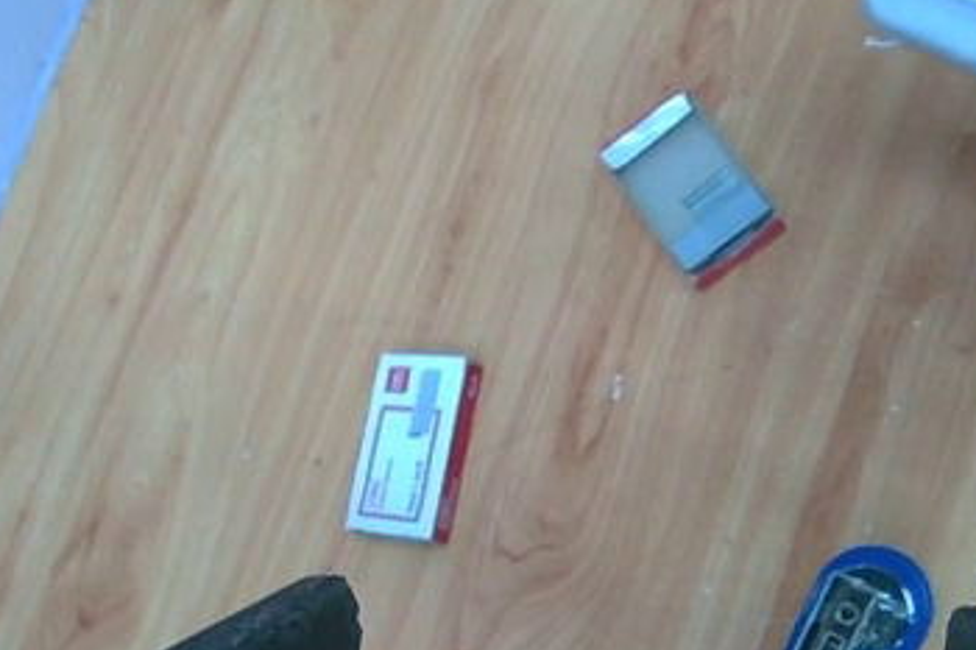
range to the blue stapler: 32cm
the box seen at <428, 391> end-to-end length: 7cm
